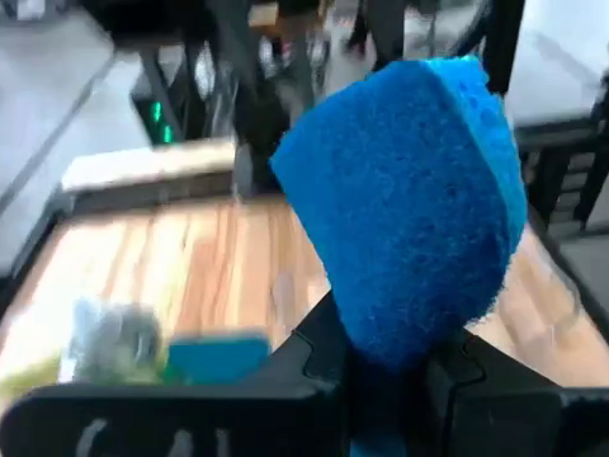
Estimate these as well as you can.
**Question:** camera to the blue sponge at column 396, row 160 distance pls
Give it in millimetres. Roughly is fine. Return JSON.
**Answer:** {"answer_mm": 69}

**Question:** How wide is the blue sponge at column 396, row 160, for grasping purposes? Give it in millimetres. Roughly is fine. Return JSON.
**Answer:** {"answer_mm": 40}

